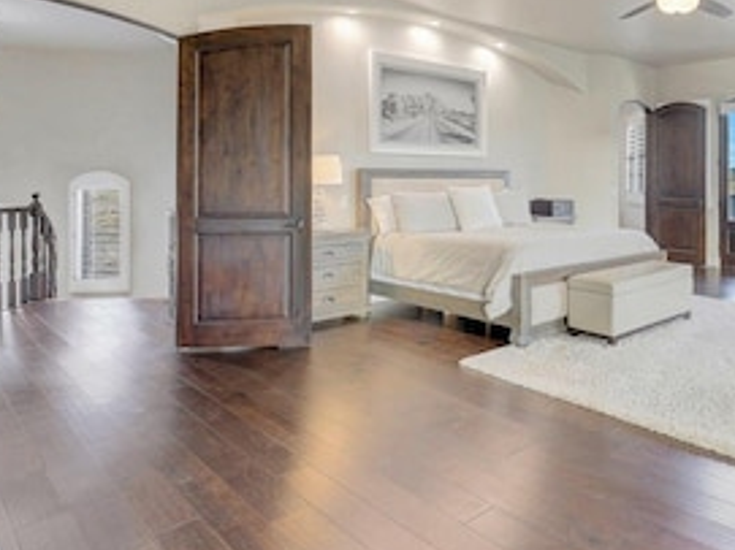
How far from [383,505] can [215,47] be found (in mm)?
3632

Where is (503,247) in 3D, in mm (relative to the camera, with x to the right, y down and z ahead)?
(1065, -211, 4596)

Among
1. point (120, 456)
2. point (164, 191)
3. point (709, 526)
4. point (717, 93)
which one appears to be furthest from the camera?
point (164, 191)

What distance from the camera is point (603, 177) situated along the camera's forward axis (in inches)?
308

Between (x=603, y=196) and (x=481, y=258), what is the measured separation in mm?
3990

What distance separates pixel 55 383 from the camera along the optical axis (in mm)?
4642

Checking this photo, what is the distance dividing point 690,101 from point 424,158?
412cm

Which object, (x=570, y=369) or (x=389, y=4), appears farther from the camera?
(x=389, y=4)

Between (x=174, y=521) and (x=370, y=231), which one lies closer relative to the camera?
(x=174, y=521)

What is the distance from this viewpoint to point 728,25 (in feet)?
17.8

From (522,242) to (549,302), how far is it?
1.65 feet

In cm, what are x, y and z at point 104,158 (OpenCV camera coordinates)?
(-326, -171, 978)

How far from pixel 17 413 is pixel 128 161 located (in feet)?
20.4

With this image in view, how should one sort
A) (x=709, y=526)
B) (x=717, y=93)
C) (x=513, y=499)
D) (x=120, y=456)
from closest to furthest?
(x=709, y=526), (x=513, y=499), (x=120, y=456), (x=717, y=93)

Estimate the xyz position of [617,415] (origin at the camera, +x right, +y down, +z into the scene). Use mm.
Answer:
(1312, 740, 3072)

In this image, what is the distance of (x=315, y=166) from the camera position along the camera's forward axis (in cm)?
568

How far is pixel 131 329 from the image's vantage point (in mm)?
6111

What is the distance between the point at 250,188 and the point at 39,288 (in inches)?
168

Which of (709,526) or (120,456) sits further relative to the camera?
(120,456)

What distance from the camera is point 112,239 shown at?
1009cm

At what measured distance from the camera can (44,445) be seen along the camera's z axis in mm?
3642

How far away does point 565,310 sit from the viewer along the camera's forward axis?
461 cm

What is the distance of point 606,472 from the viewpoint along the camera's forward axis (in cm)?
256
